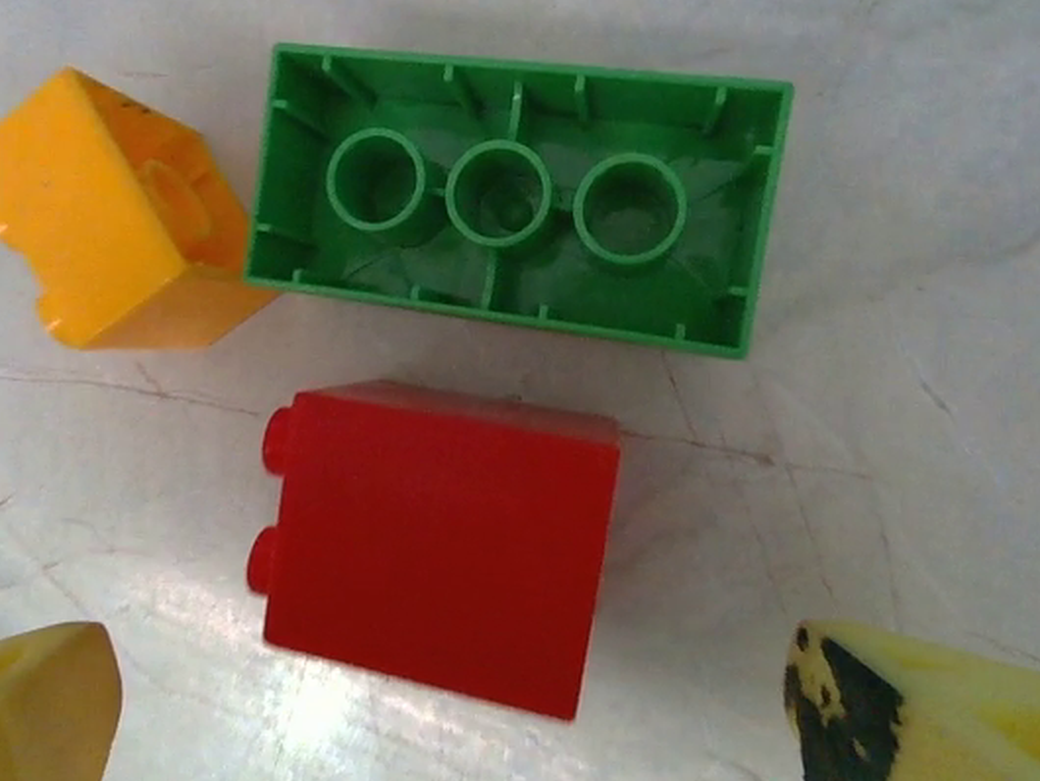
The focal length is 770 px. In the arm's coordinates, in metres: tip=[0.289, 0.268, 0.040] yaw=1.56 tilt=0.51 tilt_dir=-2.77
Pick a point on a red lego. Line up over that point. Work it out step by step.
Red lego: at (438, 546)
Where the gripper would land: (450, 662)
Offset right in the picture ≈ 0.000 m
Offset up in the picture ≈ 0.015 m
Picture right, in the arm's axes = (cos(yaw), sin(yaw)) = (cos(1.56), sin(1.56)) = (0.011, 1.000)
Picture up, in the arm's axes = (-sin(yaw), cos(yaw)) = (-1.000, 0.011)
Move = offset right · picture right + offset up · picture up = 0.000 · (0.011, 1.000) + 0.015 · (-1.000, 0.011) = (-0.015, 0.000) m
Goal = tip + move = (0.289, 0.268) + (-0.015, 0.000) = (0.274, 0.268) m
Distance to move = √((-0.015)² + 0.000²) = 0.015 m
Lined up already (within 0.02 m)? 0.015 < 0.02, so yes
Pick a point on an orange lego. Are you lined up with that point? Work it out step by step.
Orange lego: at (124, 236)
Where the gripper would land: (450, 662)
Offset right in the picture ≈ -0.040 m
Offset up in the picture ≈ 0.052 m
Picture right, in the arm's axes = (cos(yaw), sin(yaw)) = (cos(1.56), sin(1.56)) = (0.011, 1.000)
Picture up, in the arm's axes = (-sin(yaw), cos(yaw)) = (-1.000, 0.011)
Move = offset right · picture right + offset up · picture up = -0.040 · (0.011, 1.000) + 0.052 · (-1.000, 0.011) = (-0.052, -0.039) m
Goal = tip + move = (0.289, 0.268) + (-0.052, -0.039) = (0.237, 0.229) m
Distance to move = √((-0.052)² + (-0.039)²) = 0.065 m
Lined up (within 0.02 m)? 0.065 ≥ 0.02, so no
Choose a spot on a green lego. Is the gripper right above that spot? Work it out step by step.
Green lego: at (517, 197)
Where the gripper would land: (450, 662)
Offset right in the picture ≈ 0.006 m
Offset up in the picture ≈ 0.060 m
Picture right, in the arm's axes = (cos(yaw), sin(yaw)) = (cos(1.56), sin(1.56)) = (0.011, 1.000)
Picture up, in the arm's axes = (-sin(yaw), cos(yaw)) = (-1.000, 0.011)
Move = offset right · picture right + offset up · picture up = 0.006 · (0.011, 1.000) + 0.060 · (-1.000, 0.011) = (-0.060, 0.007) m
Goal = tip + move = (0.289, 0.268) + (-0.060, 0.007) = (0.229, 0.275) m
Distance to move = √((-0.060)² + 0.007²) = 0.060 m
Lined up (within 0.02 m)? 0.060 ≥ 0.02, so no
